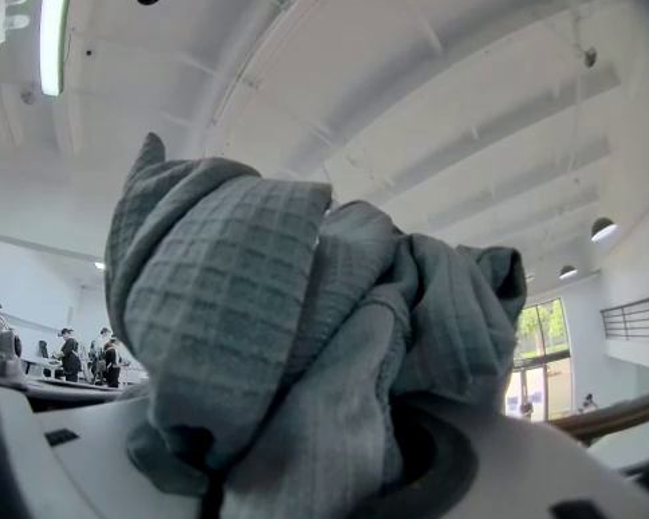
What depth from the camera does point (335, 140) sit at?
2308 millimetres

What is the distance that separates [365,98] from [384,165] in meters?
1.170

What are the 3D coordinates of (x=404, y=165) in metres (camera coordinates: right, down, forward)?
(1.260, -1.478, 3.017)

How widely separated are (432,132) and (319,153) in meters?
1.596

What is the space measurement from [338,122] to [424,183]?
169.7 centimetres

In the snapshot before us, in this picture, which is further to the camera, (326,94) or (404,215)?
(404,215)

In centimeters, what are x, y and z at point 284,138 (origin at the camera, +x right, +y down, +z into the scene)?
(-44.6, -146.4, 225.4)

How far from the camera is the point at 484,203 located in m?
3.554

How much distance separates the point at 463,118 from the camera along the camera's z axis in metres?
2.235

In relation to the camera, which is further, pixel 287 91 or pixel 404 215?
pixel 404 215

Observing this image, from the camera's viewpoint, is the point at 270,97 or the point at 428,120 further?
the point at 428,120

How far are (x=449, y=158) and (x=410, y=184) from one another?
720 mm

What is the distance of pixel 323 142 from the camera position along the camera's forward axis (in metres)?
2.360

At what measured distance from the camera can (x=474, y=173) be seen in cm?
305.1

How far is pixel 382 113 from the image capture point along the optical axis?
1897mm

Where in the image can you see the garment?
(259, 337)

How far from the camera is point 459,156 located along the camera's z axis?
8.728 ft

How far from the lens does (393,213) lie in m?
3.976
